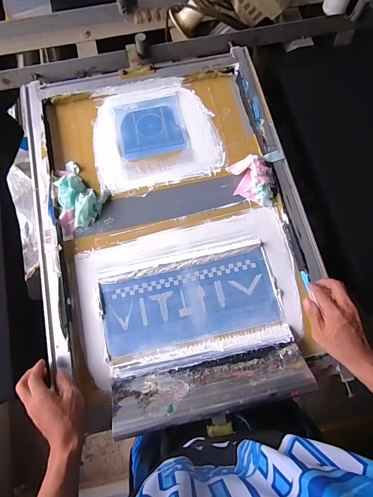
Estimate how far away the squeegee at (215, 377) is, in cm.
53.6
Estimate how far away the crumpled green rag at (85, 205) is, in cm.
64.7
